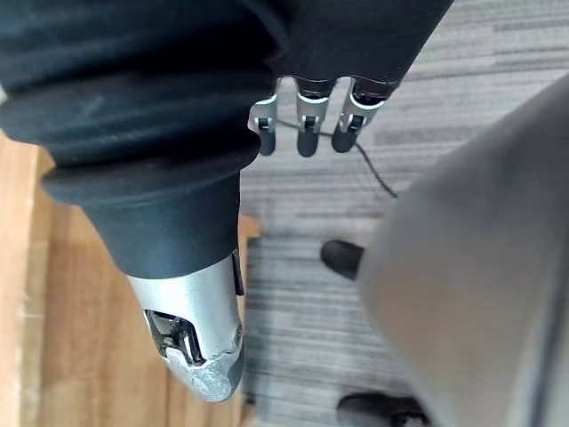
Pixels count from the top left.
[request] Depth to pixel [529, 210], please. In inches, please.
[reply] 5.1 inches
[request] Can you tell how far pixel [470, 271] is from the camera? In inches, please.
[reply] 5.9 inches
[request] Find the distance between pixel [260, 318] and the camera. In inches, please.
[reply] 23.1 inches
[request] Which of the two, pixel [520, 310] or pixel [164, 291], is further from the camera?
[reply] pixel [520, 310]
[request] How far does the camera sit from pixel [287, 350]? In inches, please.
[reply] 22.1 inches
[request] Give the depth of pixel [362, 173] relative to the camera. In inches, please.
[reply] 22.8 inches
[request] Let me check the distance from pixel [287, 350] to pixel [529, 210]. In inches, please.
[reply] 20.5 inches
